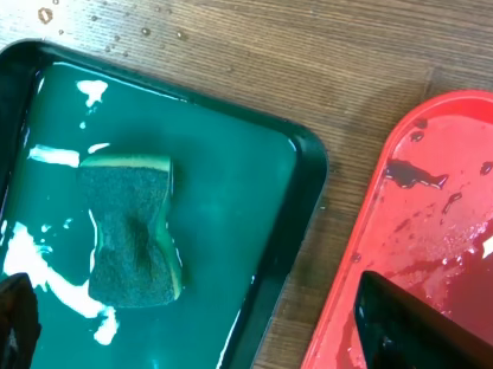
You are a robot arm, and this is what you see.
TCP move to the dark green black-rimmed tray at (26, 59) (L/R, U/D, F/B):
9.8 centimeters left, 2.6 centimeters up and 15.0 centimeters forward
the sponge at (127, 180) lateral offset relative to the gripper:
3.9 centimeters left
finger-to-red tray at (463, 232) gap:
22.6 centimeters
end effector to the sponge at (127, 180) axial:
11.7 centimeters
